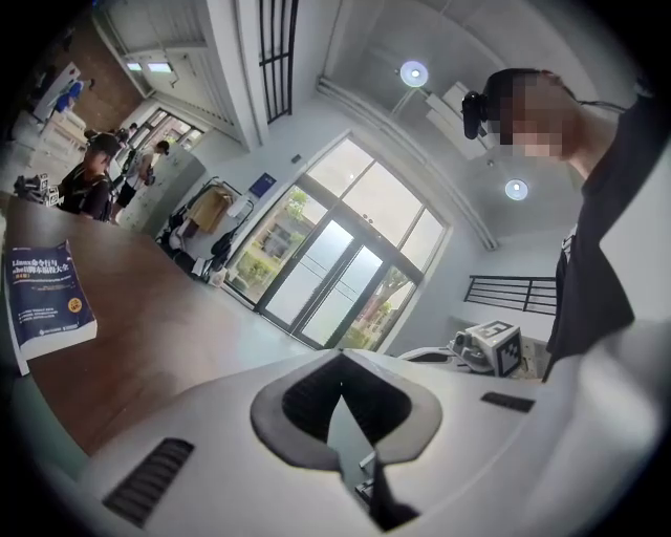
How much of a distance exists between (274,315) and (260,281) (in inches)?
27.17

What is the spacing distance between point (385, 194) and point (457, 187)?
185.7cm

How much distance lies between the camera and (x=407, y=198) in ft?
11.59

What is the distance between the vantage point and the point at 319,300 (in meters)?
3.03

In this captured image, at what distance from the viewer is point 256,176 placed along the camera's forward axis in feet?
8.17

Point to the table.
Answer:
(158, 325)

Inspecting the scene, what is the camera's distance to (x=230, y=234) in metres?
2.10

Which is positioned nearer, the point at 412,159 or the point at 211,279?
the point at 211,279

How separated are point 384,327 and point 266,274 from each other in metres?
2.71

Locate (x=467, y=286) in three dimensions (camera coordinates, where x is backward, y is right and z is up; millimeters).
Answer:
(-3563, 3422, -447)

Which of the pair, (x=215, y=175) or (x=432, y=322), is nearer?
(x=215, y=175)

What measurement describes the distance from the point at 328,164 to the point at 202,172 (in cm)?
261.0

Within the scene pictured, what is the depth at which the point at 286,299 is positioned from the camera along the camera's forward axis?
2893 millimetres

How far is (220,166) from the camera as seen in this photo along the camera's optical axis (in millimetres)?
2313

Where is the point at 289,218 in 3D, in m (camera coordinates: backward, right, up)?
(-2.959, -0.963, 1.013)

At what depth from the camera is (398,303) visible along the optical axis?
343.8 cm

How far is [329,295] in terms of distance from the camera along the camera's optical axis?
309.1 centimetres
